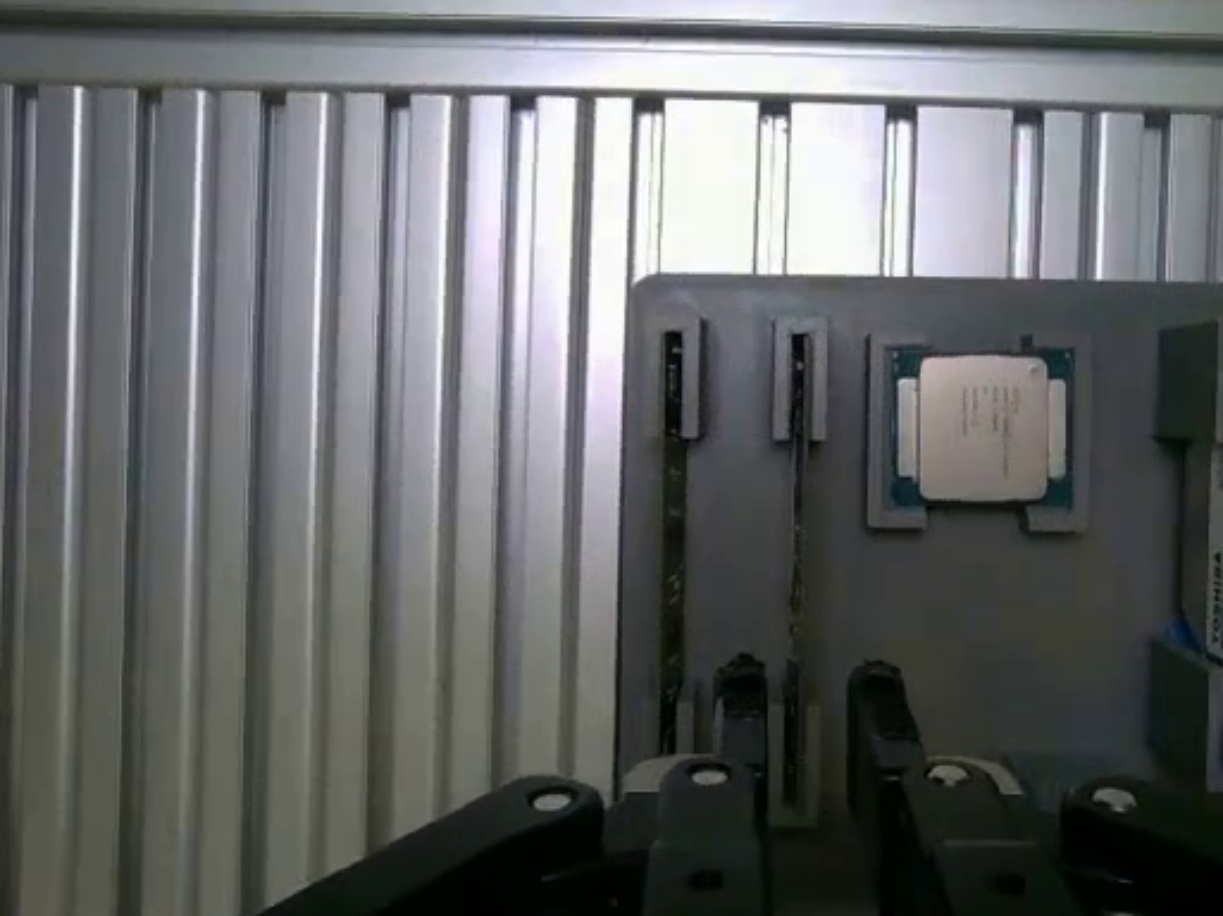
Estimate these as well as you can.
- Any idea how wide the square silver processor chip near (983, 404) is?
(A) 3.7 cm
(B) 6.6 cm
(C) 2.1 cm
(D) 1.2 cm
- (A) 3.7 cm
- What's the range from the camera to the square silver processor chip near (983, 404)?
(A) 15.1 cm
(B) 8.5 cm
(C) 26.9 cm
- (C) 26.9 cm
